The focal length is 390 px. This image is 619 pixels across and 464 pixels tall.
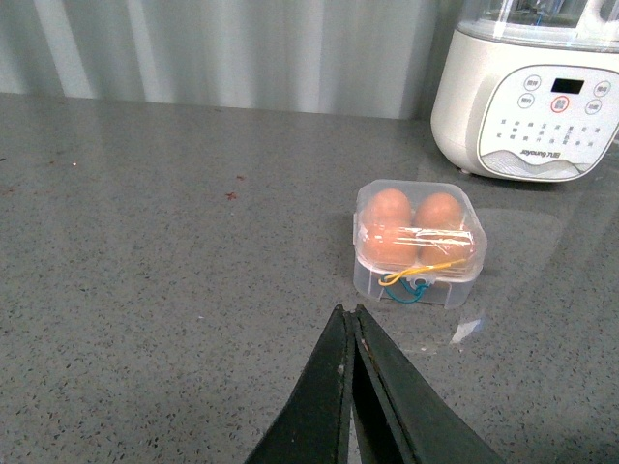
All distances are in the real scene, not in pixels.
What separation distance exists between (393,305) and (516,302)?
0.108m

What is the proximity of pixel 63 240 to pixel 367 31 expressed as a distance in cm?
55.9

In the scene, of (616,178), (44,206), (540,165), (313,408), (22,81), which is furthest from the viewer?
(22,81)

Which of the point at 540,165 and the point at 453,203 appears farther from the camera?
the point at 540,165

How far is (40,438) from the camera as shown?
21.1cm

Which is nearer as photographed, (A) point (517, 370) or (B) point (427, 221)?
(A) point (517, 370)

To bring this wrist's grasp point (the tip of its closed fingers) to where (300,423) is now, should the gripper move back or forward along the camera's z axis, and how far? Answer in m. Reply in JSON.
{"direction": "back", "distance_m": 0.041}

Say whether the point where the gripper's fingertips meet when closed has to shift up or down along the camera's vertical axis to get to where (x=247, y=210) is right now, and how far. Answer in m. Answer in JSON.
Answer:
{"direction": "up", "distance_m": 0.051}

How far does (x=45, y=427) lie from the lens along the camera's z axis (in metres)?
0.216

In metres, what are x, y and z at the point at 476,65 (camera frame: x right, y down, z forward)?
(0.197, -0.204, 0.451)

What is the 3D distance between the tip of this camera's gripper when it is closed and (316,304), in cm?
20.7

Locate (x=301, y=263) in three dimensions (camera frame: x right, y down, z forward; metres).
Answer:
(-0.007, 0.023, 0.348)

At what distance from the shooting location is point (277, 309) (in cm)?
29.8

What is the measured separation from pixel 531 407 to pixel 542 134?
334 mm

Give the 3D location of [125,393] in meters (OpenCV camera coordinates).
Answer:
(-0.112, 0.096, 0.234)

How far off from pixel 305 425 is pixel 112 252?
1.101 ft

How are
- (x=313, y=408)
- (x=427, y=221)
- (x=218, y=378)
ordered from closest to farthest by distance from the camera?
(x=313, y=408) → (x=218, y=378) → (x=427, y=221)

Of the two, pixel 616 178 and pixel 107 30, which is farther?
pixel 107 30

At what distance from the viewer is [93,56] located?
687 millimetres

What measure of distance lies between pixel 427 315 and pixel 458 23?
424 mm

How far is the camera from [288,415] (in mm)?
63

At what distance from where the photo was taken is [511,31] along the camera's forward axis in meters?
0.429

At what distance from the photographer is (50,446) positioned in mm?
208

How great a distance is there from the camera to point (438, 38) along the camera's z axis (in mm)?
646

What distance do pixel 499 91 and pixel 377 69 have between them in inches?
11.63

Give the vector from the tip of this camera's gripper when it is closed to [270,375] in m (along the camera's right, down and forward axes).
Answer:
(-0.034, 0.068, 0.149)

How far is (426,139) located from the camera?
0.640m
